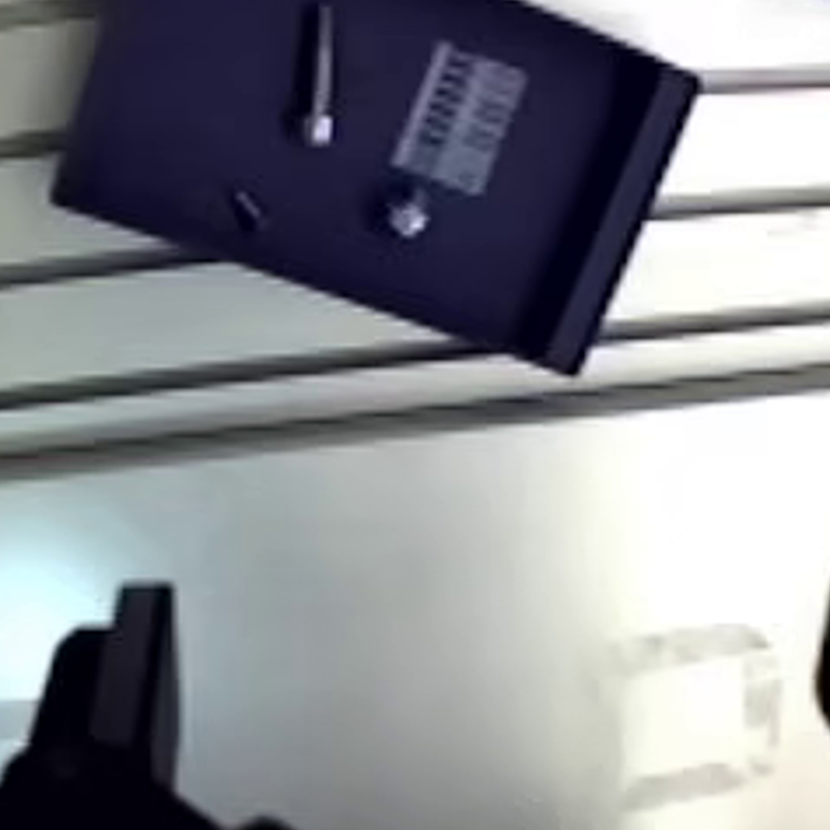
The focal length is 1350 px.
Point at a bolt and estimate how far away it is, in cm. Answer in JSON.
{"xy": [320, 75], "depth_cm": 47.0}
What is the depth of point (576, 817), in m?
0.614
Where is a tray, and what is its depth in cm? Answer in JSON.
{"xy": [194, 33], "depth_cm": 47.2}
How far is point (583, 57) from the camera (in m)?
0.480
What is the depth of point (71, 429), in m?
0.539
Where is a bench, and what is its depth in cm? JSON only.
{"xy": [369, 537], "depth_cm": 55.2}
